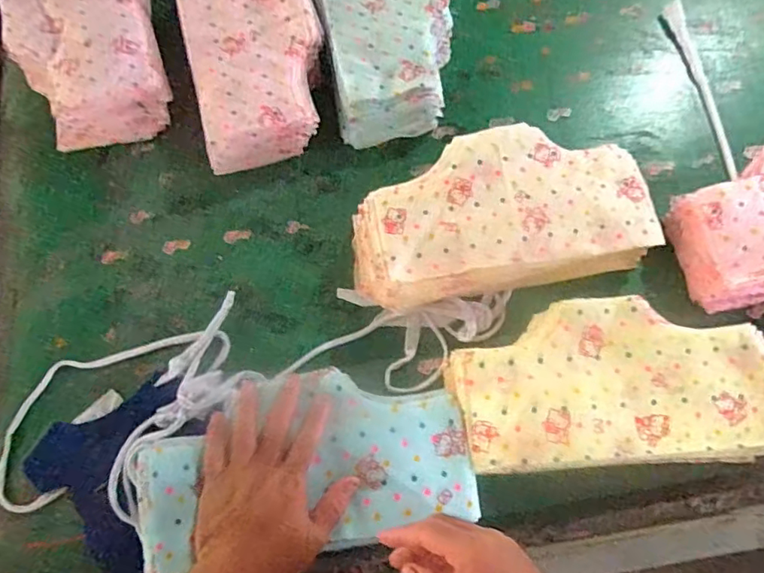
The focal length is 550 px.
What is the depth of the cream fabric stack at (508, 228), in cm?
62.6
